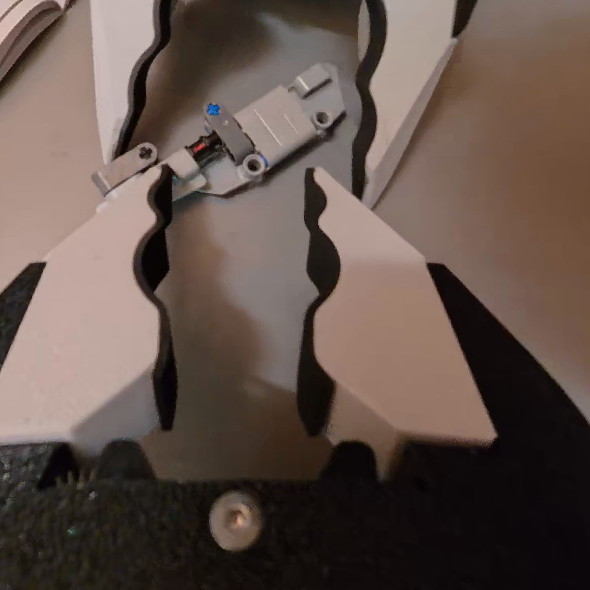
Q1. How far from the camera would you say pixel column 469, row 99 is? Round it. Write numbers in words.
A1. Eighteen centimetres.

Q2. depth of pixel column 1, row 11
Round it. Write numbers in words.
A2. Thirteen centimetres.

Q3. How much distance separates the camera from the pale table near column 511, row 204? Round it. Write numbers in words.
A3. Eighteen centimetres.

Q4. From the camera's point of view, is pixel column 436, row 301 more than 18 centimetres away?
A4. No.

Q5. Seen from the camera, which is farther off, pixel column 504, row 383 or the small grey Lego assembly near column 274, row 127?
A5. The small grey Lego assembly near column 274, row 127.

